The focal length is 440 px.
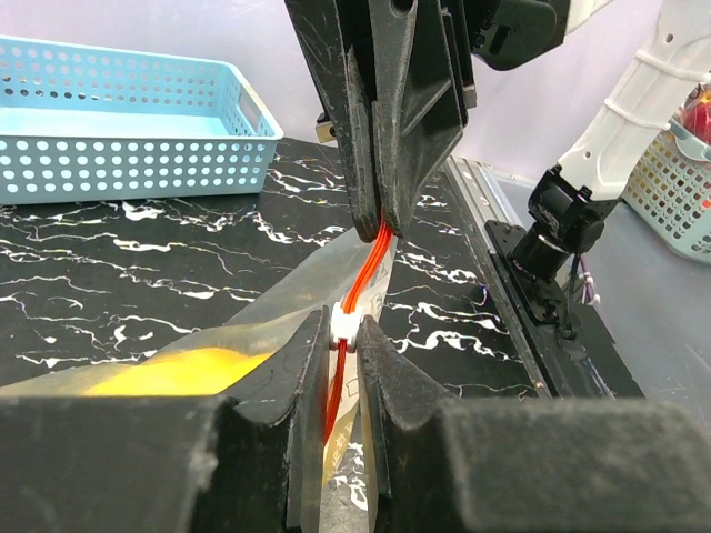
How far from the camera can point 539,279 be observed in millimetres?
571

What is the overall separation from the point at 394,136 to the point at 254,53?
58.7 centimetres

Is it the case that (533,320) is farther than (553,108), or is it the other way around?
(553,108)

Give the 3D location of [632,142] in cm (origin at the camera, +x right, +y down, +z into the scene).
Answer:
(29.2, -13.0, 44.0)

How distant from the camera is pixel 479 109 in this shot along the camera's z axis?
0.74m

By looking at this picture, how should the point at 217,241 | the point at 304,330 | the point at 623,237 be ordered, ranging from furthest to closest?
the point at 623,237 → the point at 217,241 → the point at 304,330

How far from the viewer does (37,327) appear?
335mm

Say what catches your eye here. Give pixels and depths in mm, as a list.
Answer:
- white zip slider [344,322]: 138 mm
- red zip strip [361,278]: 150 mm

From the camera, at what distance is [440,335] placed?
0.46 meters

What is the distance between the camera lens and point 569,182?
19.34 inches

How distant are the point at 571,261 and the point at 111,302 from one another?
54.8 cm

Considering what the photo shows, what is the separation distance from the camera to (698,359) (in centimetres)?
57.2

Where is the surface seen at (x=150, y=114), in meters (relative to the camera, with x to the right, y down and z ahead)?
(-0.272, -0.214, 0.597)

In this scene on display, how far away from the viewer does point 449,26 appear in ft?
0.58

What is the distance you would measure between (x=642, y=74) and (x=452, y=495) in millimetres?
510

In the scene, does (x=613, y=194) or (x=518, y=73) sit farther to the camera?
(x=518, y=73)

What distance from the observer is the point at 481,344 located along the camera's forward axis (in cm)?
46.9

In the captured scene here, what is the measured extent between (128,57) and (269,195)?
0.819 feet
